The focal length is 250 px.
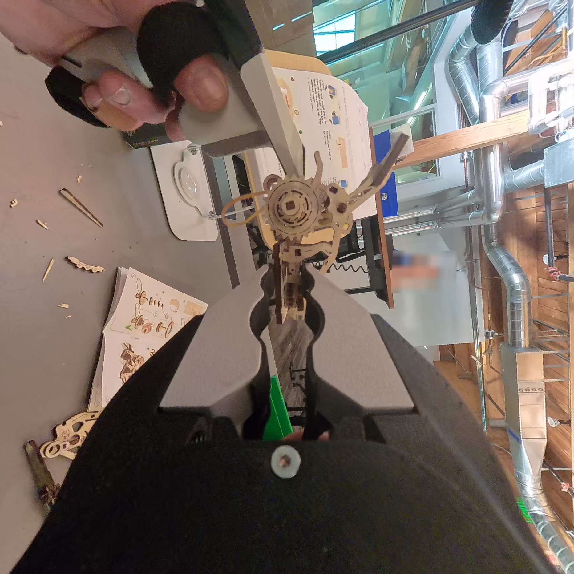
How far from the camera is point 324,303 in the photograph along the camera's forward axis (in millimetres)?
100

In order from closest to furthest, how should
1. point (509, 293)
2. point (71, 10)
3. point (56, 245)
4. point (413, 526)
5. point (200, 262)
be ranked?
point (413, 526), point (71, 10), point (56, 245), point (200, 262), point (509, 293)

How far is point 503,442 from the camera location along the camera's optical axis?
4367mm

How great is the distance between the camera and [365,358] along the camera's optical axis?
77 millimetres

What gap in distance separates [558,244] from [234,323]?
450.4 centimetres

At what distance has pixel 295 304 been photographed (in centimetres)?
13.9

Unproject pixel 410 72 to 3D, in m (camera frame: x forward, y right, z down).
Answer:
(3.741, 1.831, -3.187)

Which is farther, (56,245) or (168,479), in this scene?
(56,245)

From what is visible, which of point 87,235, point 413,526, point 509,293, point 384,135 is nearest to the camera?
point 413,526

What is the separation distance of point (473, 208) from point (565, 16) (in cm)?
175.8

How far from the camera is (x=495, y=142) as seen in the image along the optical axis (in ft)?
7.734

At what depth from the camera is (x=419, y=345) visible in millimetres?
4696

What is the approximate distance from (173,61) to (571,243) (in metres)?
3.683

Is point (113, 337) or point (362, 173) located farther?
point (362, 173)

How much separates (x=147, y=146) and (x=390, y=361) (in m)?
0.469

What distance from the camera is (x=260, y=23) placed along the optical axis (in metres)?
2.754

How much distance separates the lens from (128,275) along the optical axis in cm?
32.2

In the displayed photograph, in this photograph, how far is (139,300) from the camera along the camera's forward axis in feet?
1.104

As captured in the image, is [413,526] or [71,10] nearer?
[413,526]

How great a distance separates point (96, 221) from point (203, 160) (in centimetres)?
35.4

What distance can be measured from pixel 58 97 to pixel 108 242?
0.675 feet

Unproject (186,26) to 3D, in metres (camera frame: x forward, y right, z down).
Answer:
(0.115, -0.046, -0.119)

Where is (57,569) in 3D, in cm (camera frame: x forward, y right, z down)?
(3.7, -3.5, 4.3)
